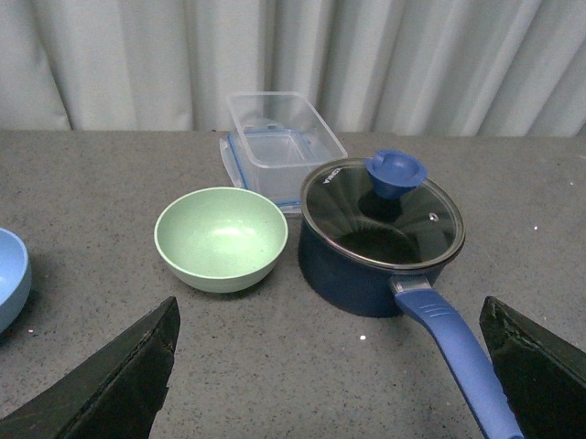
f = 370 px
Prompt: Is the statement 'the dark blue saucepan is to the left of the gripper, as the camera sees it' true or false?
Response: False.

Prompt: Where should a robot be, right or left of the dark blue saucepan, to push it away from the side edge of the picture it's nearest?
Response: Right.

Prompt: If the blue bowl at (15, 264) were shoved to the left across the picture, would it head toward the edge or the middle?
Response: The edge.

